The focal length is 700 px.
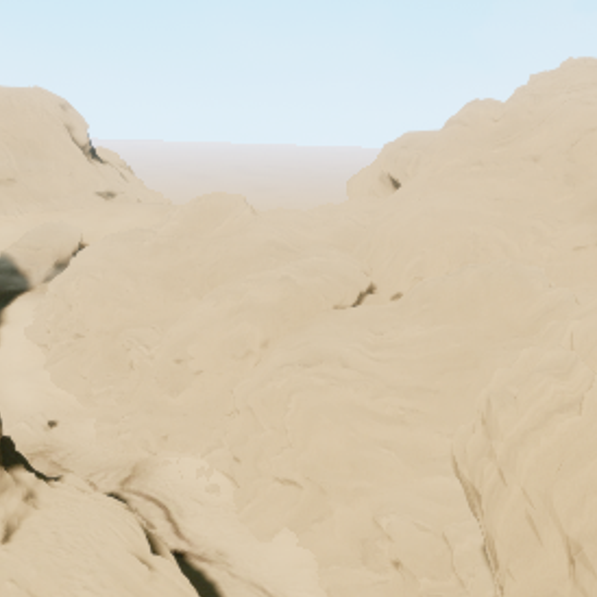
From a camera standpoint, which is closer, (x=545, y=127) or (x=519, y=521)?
(x=519, y=521)

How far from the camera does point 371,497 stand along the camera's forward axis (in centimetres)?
3690

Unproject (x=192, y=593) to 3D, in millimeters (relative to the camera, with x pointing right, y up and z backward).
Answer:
(-4311, -11220, -28781)

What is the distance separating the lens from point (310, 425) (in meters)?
39.1

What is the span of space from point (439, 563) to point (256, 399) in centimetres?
1331

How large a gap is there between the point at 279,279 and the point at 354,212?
1644 cm

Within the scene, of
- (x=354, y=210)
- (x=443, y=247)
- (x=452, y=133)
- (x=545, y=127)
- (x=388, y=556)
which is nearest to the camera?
(x=388, y=556)

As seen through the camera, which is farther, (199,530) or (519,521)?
(199,530)

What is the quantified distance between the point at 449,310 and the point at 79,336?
31846 mm

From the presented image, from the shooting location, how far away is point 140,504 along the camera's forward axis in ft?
142

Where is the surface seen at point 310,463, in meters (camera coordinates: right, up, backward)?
(0.38, -8.36, -38.74)

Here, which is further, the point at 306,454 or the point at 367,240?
the point at 367,240

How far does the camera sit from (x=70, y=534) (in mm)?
28376

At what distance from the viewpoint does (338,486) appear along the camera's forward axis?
37767 millimetres

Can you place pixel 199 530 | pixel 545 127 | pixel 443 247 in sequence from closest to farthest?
pixel 199 530, pixel 443 247, pixel 545 127

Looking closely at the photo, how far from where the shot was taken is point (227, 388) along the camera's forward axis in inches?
1901

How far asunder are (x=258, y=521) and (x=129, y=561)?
558 inches

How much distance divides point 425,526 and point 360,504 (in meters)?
3.85

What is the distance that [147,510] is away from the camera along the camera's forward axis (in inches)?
1685

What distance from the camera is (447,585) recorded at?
3243 centimetres

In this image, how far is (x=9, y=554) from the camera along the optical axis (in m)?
26.4

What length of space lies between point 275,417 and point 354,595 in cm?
996

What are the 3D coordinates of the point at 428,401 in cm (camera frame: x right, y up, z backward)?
(650, -507, -3852)
